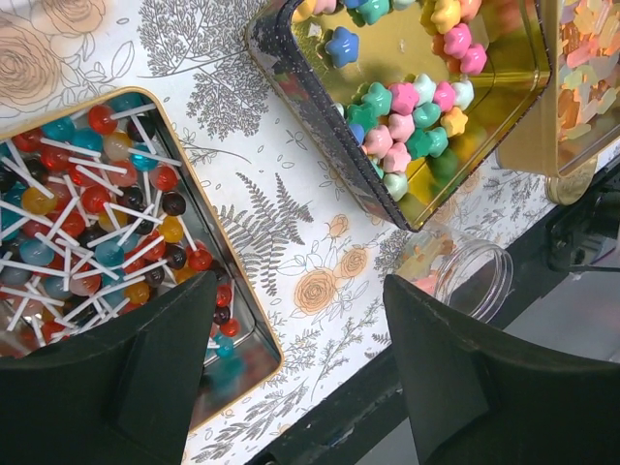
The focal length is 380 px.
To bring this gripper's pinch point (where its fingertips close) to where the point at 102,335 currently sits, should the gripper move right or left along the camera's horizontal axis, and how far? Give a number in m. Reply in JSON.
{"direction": "left", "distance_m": 0.043}

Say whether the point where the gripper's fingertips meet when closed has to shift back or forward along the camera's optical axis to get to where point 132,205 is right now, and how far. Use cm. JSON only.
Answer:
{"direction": "forward", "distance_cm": 5.7}

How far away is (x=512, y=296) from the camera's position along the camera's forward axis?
0.477 m

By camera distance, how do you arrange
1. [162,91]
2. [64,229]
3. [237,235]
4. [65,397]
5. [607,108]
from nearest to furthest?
[65,397]
[64,229]
[162,91]
[237,235]
[607,108]

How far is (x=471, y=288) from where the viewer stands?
418 millimetres

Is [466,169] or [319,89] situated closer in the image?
[319,89]

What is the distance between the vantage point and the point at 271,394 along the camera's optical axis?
32.5 centimetres

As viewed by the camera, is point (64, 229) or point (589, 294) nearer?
point (64, 229)

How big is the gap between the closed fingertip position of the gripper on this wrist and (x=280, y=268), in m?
0.139

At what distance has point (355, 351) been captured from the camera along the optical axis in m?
0.359

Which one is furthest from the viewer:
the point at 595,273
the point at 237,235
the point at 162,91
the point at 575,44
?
the point at 595,273

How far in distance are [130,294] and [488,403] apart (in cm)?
20.7

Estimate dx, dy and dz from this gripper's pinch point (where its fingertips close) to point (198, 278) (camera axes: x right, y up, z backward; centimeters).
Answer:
(-3.5, 0.3, 1.6)

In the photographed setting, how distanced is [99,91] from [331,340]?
0.258m

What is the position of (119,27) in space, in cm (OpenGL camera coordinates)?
(-9.3, 10.6, -19.2)

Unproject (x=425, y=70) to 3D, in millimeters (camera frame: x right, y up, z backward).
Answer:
(95, 127, -289)

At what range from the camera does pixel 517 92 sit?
303mm

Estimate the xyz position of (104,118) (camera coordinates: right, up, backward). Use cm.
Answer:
(-9.9, 5.9, -18.9)

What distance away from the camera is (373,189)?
250mm

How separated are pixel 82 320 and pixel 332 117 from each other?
0.178 m

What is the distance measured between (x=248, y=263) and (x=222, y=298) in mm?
33

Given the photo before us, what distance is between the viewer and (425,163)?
1.039ft

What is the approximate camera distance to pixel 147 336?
0.284ft

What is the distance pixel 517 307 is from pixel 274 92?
0.430 m

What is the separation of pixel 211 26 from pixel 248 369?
217 mm

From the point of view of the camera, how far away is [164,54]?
0.205 m

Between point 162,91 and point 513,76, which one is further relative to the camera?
point 513,76
